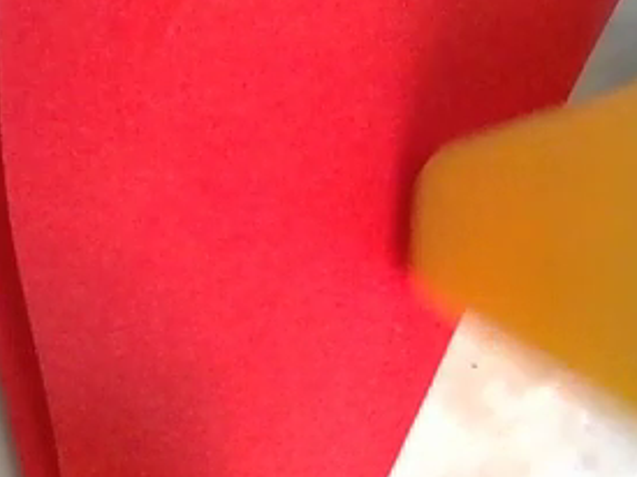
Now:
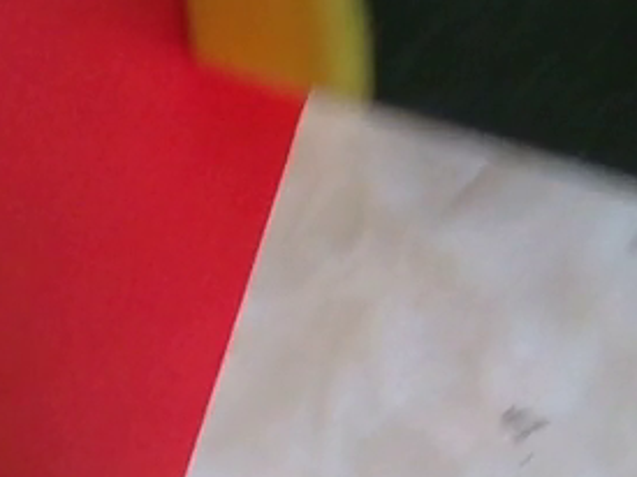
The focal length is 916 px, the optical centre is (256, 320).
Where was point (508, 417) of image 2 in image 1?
out of view
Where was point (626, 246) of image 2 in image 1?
out of view
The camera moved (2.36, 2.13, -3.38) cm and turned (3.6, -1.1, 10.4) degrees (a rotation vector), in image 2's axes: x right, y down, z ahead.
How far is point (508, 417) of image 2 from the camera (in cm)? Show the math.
Match in image 1: out of view, so can't triangulate
Depth by eye ≈ 16.9 cm
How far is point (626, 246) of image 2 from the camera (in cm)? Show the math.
Match in image 1: out of view, so can't triangulate
Depth by eye ≈ 19.0 cm
